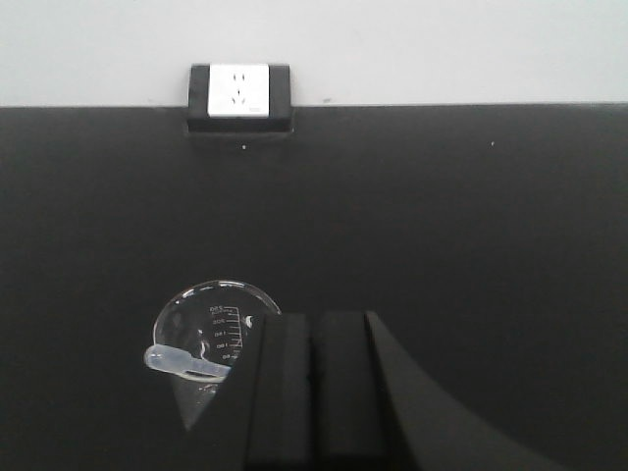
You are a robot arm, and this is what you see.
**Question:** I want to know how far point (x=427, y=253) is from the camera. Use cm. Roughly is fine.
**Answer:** 50

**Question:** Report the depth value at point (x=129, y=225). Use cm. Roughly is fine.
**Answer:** 53

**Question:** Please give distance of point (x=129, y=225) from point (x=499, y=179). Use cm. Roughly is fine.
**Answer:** 45

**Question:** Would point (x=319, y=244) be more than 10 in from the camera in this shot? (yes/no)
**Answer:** yes

